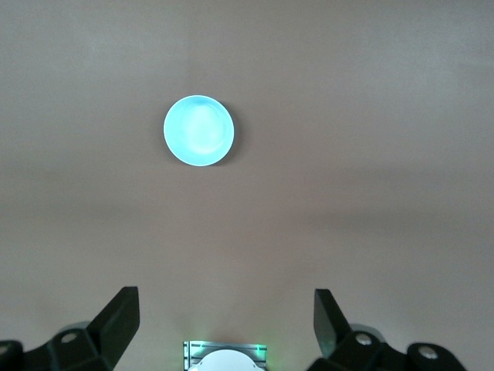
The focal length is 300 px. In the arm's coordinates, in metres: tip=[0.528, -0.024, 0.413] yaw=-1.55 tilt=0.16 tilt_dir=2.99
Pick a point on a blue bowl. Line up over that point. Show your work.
Blue bowl: at (199, 129)
Where the gripper would land: (246, 158)
Error right in the image ≈ -0.087 m
Error up in the image ≈ 0.055 m
Image right, in the arm's axes = (cos(yaw), sin(yaw)) = (cos(-1.55), sin(-1.55)) = (0.021, -1.000)
Image up, in the arm's axes = (-sin(yaw), cos(yaw)) = (1.000, 0.021)
Move = error right · image right + error up · image up = -0.087 · (0.021, -1.000) + 0.055 · (1.000, 0.021) = (0.053, 0.088) m
New position = tip + move = (0.528, -0.024) + (0.053, 0.088) = (0.581, 0.064) m
Distance to move = √(0.053² + 0.088²) = 0.103 m
Already lined up (within 0.02 m)? 0.103 ≥ 0.02, so no
